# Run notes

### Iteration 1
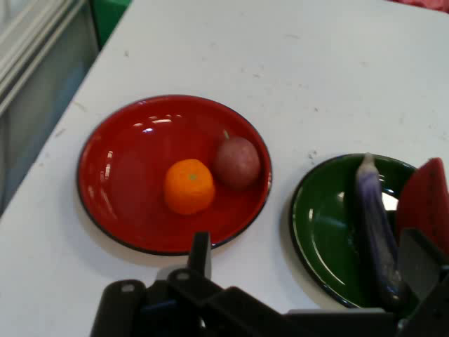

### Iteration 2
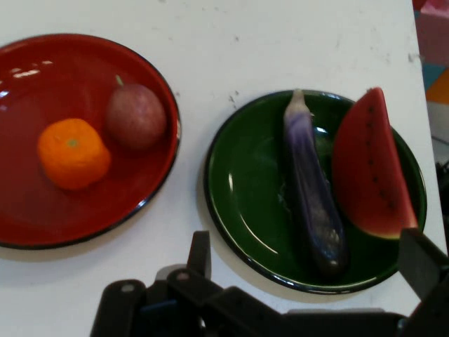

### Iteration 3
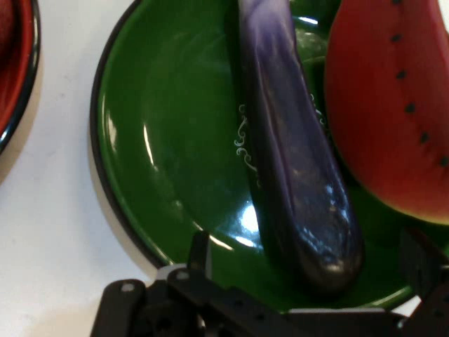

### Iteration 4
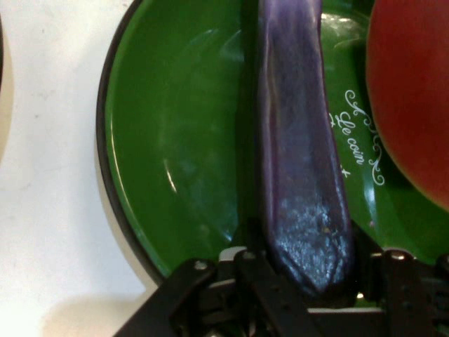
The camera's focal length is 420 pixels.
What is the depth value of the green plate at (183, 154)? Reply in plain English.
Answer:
Approximately 21.5 cm.
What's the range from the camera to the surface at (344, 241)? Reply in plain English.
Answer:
The depth is 15.7 cm.
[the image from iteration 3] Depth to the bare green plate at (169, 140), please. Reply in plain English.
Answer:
About 25.2 cm.
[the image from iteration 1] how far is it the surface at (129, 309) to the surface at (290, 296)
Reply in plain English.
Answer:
40.7 cm
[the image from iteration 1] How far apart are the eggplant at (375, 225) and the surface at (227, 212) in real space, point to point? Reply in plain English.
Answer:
Best guess: 18.1 cm.
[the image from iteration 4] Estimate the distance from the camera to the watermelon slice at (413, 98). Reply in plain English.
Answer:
Estimated at 18.9 cm.
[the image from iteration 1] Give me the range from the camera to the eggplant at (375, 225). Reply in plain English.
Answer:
I'd estimate 51.4 cm.
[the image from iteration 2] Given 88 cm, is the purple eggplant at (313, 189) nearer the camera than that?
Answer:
Yes
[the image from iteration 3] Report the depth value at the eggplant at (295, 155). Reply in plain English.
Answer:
About 22.5 cm.
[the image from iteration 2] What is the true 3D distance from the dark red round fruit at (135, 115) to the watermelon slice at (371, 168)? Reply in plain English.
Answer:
That's roughly 23.1 cm.
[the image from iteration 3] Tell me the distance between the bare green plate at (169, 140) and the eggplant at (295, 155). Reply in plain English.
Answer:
About 7.6 cm, straight-line.
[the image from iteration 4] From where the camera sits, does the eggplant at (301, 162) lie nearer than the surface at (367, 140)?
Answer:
Yes
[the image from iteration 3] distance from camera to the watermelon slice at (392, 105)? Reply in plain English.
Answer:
It's roughly 21.4 cm from the lens.
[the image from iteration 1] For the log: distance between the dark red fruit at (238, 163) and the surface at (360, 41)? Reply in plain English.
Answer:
Around 40.7 cm, point to point.
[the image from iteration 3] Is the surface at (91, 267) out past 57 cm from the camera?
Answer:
No
